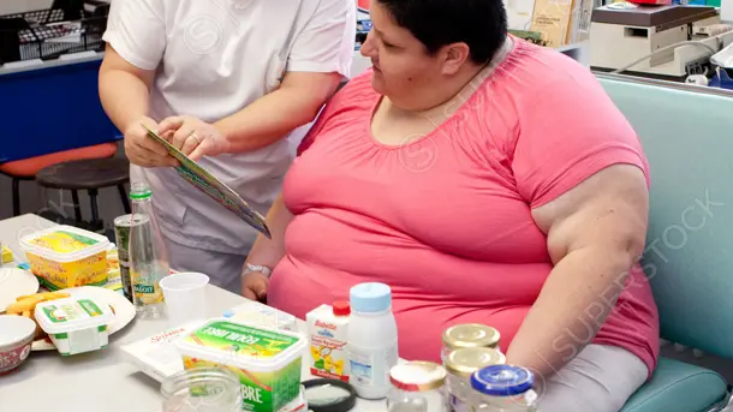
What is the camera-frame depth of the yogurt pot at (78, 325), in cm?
156.3
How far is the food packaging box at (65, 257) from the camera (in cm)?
178.3
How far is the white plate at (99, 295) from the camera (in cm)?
166.1
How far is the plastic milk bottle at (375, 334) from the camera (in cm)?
140.4
